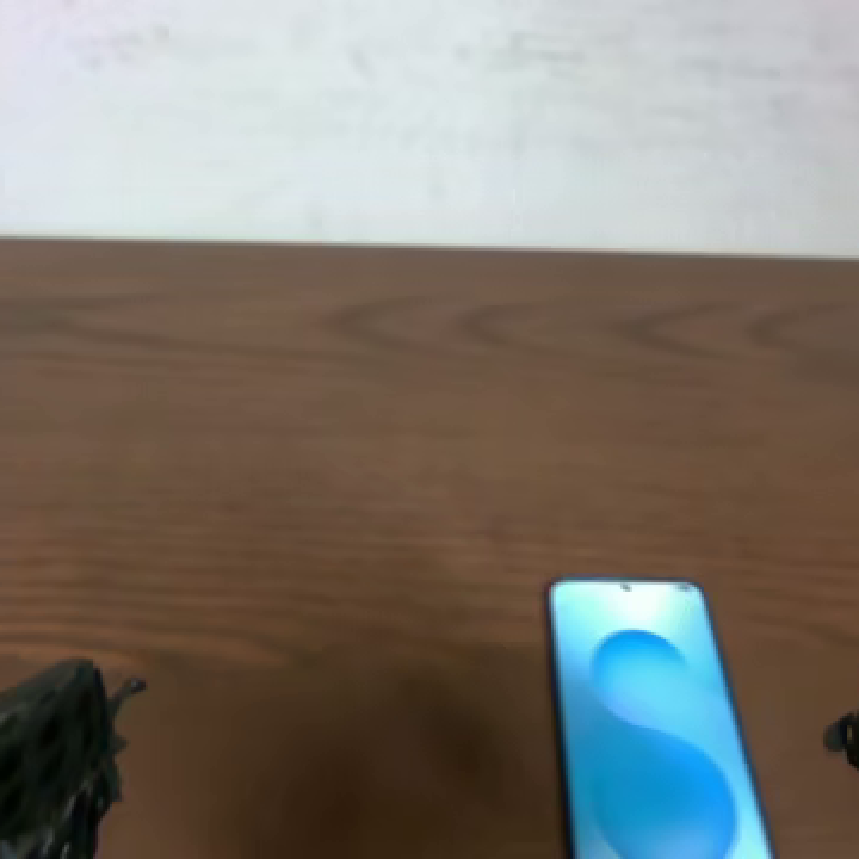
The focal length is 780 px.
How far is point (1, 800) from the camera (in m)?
0.078
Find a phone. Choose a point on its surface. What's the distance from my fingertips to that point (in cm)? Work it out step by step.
Where the fingertips would meet: pixel (473, 704), depth: about 9.5 cm
Phone: pixel (662, 802), depth: about 29.3 cm
Ahead = object depth - fingertip depth = 29.3 - 9.5 = 19.8 cm
Right of the fingertips: about 7.0 cm
Down from the fingertips: about 10.8 cm
Straight-line distance = sqrt(ahead^2 + right^2 + down^2) = sqrt(19.8^2 + 7.0^2 + 10.8^2) = 23.6 cm
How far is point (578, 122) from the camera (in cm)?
53.0
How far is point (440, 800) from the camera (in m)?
0.295
